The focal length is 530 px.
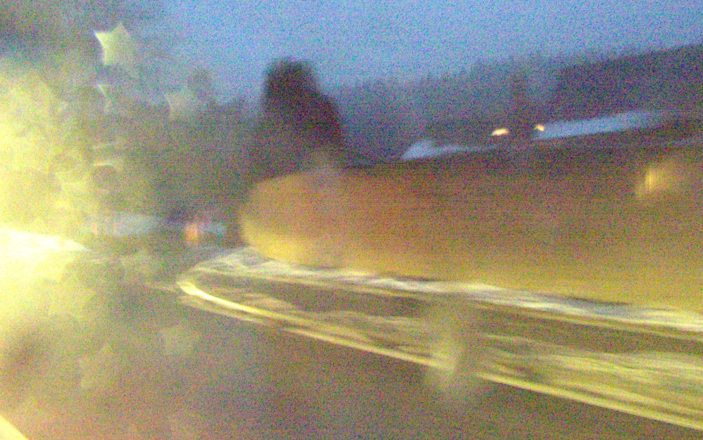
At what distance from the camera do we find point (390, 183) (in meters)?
8.40

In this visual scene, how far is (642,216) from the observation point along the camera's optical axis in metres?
5.95

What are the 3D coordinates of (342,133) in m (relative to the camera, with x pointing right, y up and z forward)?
(-0.36, 3.34, 20.93)

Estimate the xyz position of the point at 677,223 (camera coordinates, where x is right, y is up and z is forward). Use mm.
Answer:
(3533, -37, 5703)

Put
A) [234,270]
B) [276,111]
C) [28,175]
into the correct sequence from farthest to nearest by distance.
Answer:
[28,175] → [276,111] → [234,270]

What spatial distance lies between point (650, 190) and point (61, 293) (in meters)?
20.0

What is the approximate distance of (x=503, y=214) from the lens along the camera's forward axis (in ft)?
23.4

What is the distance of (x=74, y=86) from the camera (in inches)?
1120

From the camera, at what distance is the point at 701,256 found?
557 centimetres

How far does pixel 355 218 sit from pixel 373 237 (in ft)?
1.62

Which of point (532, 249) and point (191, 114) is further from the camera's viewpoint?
point (191, 114)

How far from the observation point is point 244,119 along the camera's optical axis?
7828 cm

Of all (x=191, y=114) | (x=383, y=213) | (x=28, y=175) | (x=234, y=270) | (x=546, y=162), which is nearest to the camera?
(x=546, y=162)

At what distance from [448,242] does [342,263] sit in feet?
7.19

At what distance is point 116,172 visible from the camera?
88.0 feet

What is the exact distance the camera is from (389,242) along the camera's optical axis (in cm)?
855

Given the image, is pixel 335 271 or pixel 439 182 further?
pixel 335 271

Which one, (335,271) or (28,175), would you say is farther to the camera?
(28,175)

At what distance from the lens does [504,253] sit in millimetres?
7166

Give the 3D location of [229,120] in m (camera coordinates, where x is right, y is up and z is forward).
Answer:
(-17.21, 13.66, 75.38)

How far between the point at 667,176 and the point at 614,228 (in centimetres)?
80

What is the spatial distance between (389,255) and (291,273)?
205 cm

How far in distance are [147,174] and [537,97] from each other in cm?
7021
